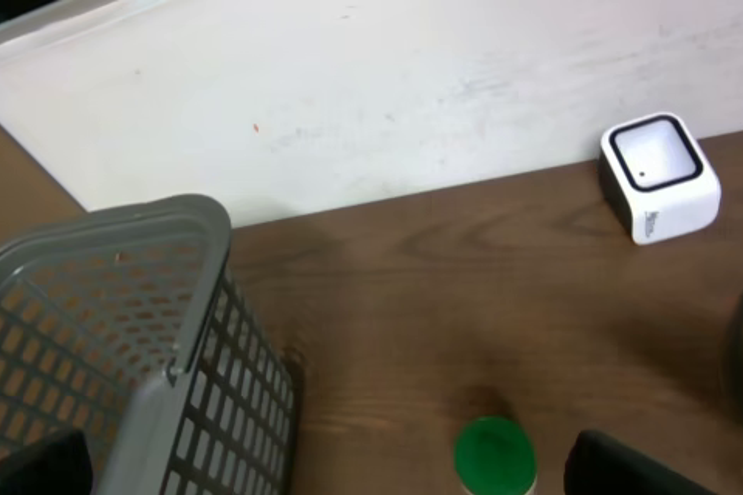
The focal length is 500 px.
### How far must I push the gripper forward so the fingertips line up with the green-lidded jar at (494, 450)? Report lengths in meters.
Roughly 0.24 meters

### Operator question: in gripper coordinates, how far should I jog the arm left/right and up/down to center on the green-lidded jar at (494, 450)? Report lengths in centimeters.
14 centimeters to the right, 24 centimeters down

